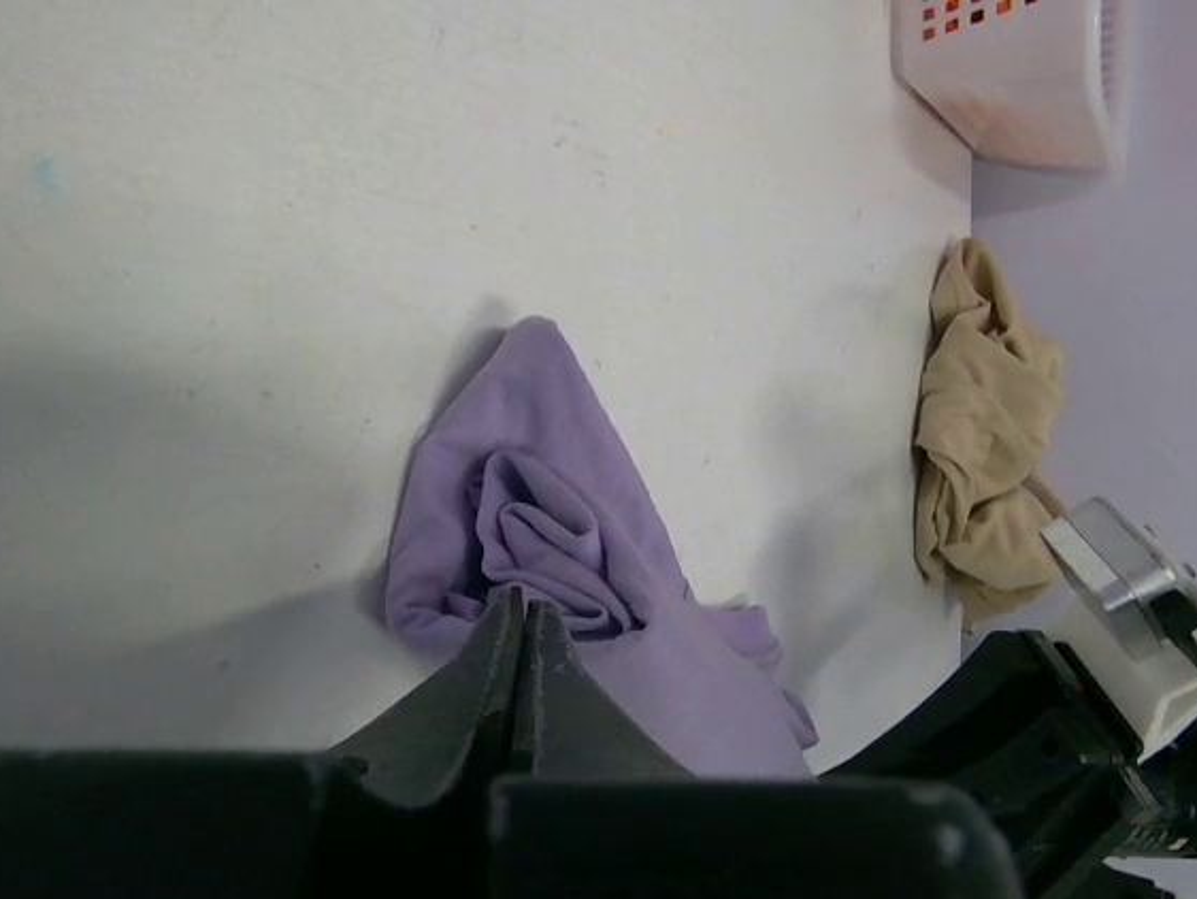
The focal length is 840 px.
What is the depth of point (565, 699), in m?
0.097
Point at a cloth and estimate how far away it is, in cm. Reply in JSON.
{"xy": [993, 373], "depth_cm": 55.6}
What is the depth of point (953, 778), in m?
0.301
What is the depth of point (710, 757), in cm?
24.8
